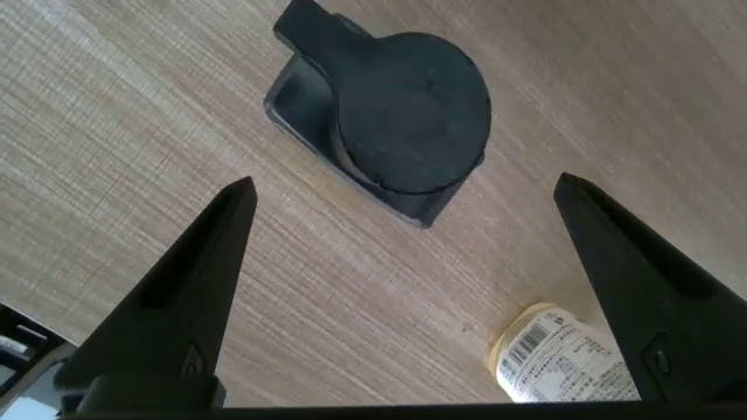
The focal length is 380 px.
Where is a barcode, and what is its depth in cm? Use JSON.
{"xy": [532, 337], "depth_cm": 21.6}
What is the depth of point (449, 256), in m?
0.220
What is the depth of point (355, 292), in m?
0.213
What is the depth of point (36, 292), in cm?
18.7
